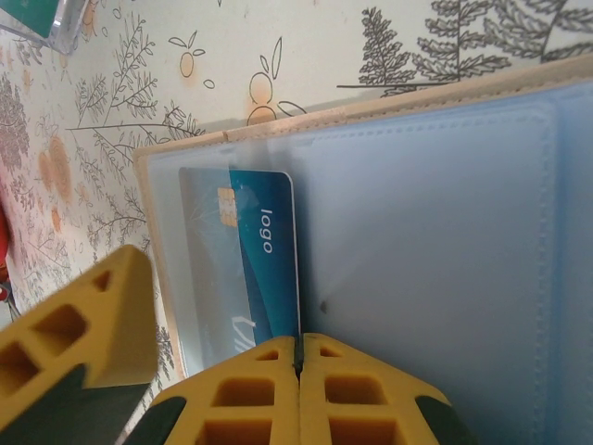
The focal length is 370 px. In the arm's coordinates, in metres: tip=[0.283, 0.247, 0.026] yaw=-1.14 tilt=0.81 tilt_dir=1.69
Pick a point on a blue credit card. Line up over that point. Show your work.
Blue credit card: pixel (237, 210)
Spot straight below the gripper: (325, 339)
Error right in the image ≈ -0.023 m
Error up in the image ≈ 0.035 m
Image right, in the arm's axes = (cos(yaw), sin(yaw)) = (cos(-1.14), sin(-1.14)) = (0.418, -0.909)
Image up, in the arm's axes = (-sin(yaw), cos(yaw)) = (0.909, 0.418)
Move = error right * image right + error up * image up = -0.023 * (0.418, -0.909) + 0.035 * (0.909, 0.418) = (0.022, 0.036) m
Target = tip + move = (0.283, 0.247) + (0.022, 0.036) = (0.305, 0.283) m
Length of the move = sqrt(0.022^2 + 0.036^2) = 0.042 m
Lined up to begin with (within 0.02 m)? 0.042 >= 0.02, so no
